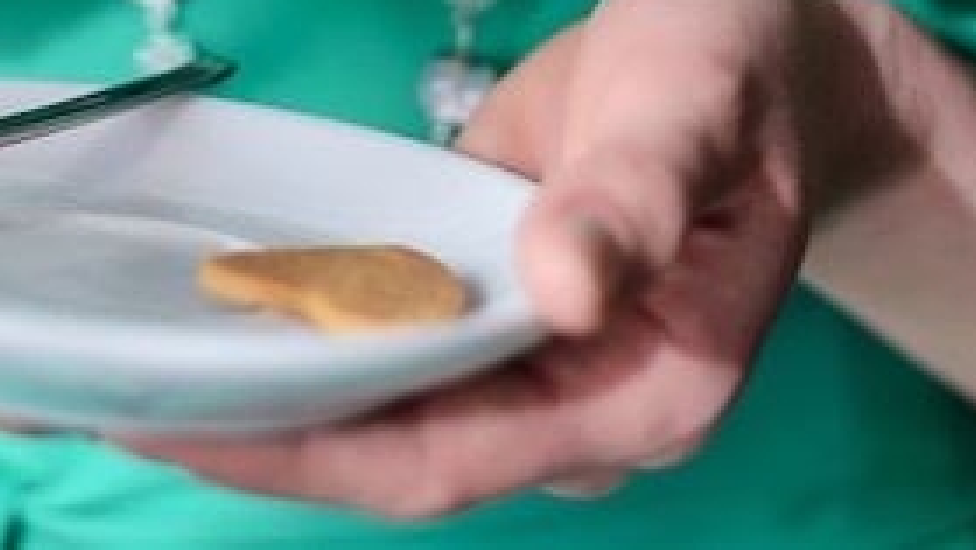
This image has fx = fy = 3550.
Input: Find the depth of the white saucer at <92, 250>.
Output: 63.0cm.
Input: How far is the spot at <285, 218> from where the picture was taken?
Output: 65.7cm.
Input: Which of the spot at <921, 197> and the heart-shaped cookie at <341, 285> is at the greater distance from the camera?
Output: The spot at <921, 197>.
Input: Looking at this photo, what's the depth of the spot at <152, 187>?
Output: 67.0cm.
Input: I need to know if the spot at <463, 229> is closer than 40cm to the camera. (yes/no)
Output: No.
